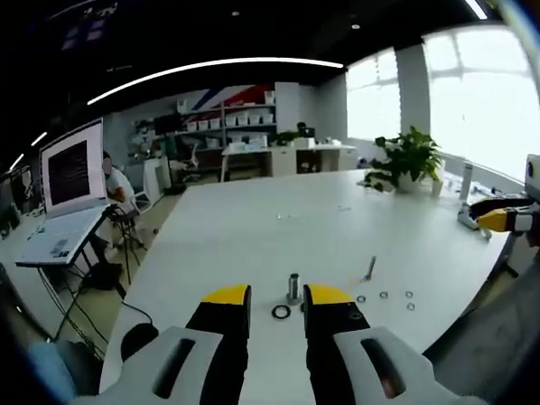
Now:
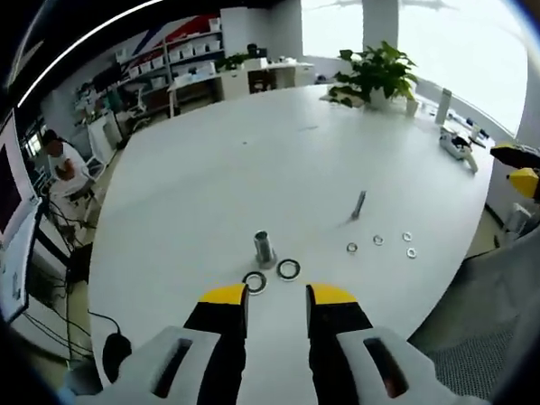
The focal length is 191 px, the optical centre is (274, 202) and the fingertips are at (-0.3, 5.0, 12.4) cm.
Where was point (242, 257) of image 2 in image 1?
[274, 294]
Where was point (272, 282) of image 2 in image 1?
[295, 314]
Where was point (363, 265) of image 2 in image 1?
[368, 311]
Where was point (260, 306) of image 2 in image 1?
[282, 331]
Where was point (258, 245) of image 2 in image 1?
[291, 283]
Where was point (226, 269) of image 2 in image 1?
[258, 302]
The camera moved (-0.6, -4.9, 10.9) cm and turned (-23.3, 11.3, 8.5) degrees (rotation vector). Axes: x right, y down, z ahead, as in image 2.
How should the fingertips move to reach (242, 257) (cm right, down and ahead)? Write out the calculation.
Same point in image 1: (274, 294)
Lens distortion: too large to triangulate
Depth by eye ≈ 28.2 cm
Right of the camera ≈ -4.9 cm
Down from the camera ≈ 8.4 cm
From the fingertips = (right, down, depth) − fingertips = (-4.9, 8.4, 28.2) − (-0.3, 5.0, 12.4) = (-4.6, 3.4, 15.8) cm
If I closed now, would that point be between the fingertips? no
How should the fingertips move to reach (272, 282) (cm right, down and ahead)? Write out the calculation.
Same point in image 1: (295, 314)
Lens distortion: too large to triangulate
Depth by eye ≈ 25.1 cm
Right of the camera ≈ -0.3 cm
Down from the camera ≈ 11.2 cm
From the fingertips = (right, down, depth) − fingertips = (-0.3, 11.2, 25.1) − (-0.3, 5.0, 12.4) = (0.0, 6.2, 12.7) cm
If I closed now, would that point be between the fingertips? no
